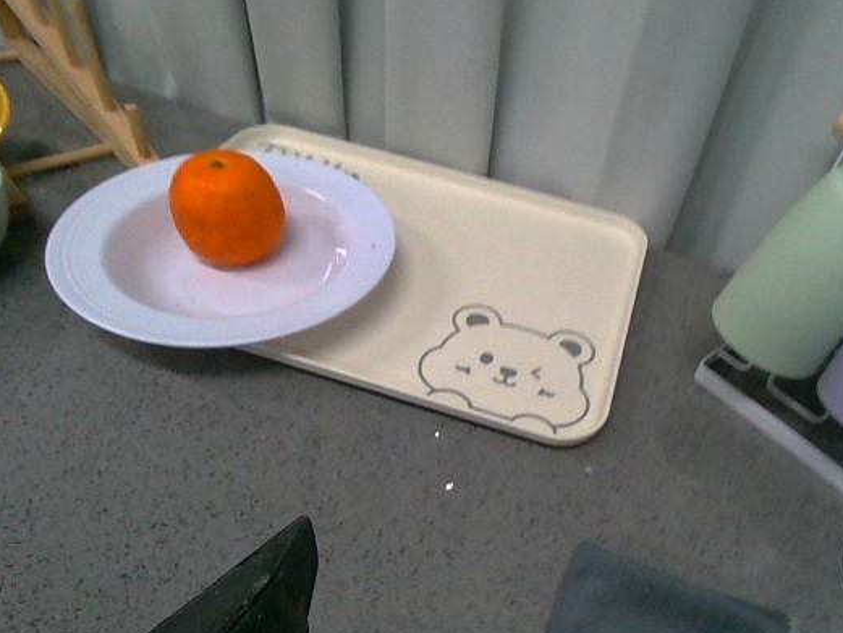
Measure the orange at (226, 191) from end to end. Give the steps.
Real size ~ 7.8 cm
Endpoints: (226, 149), (226, 266)
Size in pixels = 266 - 149 = 117 px
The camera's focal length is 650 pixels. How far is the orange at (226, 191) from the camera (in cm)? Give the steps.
Distance from the camera = focal length * real size / size in pixels = 650 * 7.8 / 117 = 43.3 cm
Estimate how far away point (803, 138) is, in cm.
48.6
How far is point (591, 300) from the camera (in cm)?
49.6
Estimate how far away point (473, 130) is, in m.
0.559
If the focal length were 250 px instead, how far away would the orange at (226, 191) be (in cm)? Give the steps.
Distance from the camera = focal length * real size / size in pixels = 250 * 7.8 / 117 = 16.7 cm
